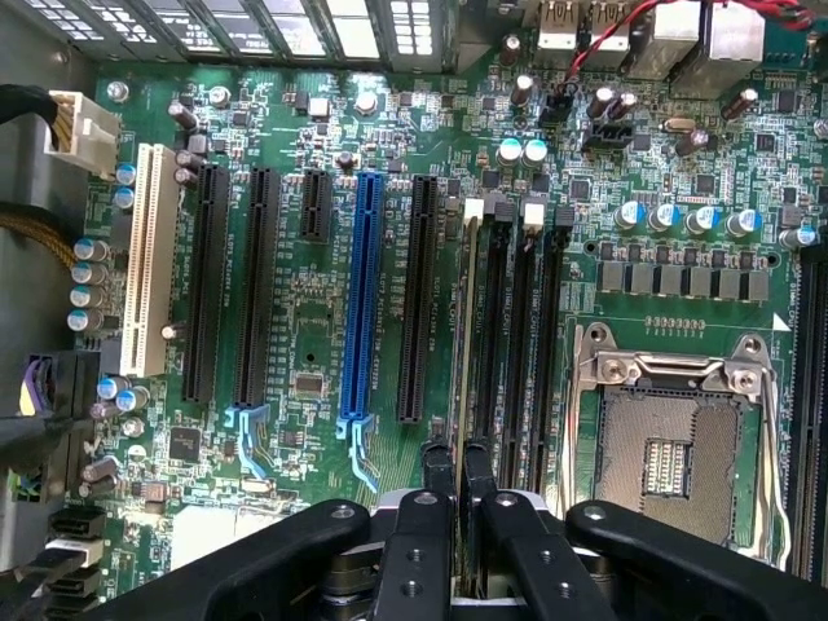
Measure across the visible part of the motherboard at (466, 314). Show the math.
Actual span: about 27.5 cm
Opposite edges: (79, 332), (801, 300)
Span in pixels = sqrt((801 - 79)^2 + (332 - 300)^2) = 723 px
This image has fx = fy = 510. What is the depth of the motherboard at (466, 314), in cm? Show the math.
Distance = focal length * actual span / span in pixels = 510 * 27.5 / 723 = 19.4 cm
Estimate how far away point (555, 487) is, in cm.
18.7
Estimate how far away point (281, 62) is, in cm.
19.6
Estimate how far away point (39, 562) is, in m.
0.18
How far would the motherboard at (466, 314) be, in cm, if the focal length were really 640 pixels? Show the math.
Distance = focal length * actual span / span in pixels = 640 * 27.5 / 723 = 24.3 cm
